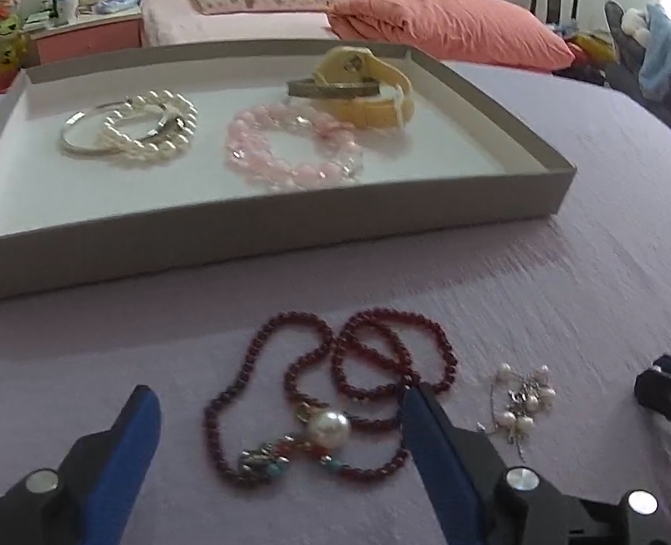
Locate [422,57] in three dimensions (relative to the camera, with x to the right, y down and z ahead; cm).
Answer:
(7.8, -18.3, 34.6)

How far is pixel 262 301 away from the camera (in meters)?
0.17

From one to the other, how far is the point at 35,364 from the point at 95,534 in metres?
0.10

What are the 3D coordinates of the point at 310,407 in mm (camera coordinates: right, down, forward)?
(-7, 44, 140)

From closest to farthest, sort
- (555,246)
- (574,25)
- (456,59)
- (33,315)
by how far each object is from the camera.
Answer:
1. (33,315)
2. (555,246)
3. (456,59)
4. (574,25)

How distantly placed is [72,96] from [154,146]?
0.12 meters

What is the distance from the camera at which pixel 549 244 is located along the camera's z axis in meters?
0.23

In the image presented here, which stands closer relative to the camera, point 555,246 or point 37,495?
point 37,495

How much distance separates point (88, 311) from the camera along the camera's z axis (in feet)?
0.51

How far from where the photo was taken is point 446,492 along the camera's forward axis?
0.275 ft

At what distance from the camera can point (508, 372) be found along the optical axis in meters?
0.16

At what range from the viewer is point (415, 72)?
35.5 cm

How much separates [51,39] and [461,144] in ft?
5.85

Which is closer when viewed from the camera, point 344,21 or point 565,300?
point 565,300

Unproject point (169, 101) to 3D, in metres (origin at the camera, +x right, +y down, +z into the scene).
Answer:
(-0.108, -0.115, 0.266)

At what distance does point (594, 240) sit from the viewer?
0.813 ft

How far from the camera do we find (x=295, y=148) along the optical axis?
255 millimetres

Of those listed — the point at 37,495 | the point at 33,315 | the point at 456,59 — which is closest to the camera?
the point at 37,495

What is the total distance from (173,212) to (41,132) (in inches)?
6.90

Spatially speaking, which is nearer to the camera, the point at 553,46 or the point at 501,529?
the point at 501,529

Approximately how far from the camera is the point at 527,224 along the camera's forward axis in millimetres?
244

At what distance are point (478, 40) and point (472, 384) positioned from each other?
1255mm

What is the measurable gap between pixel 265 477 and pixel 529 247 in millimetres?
181
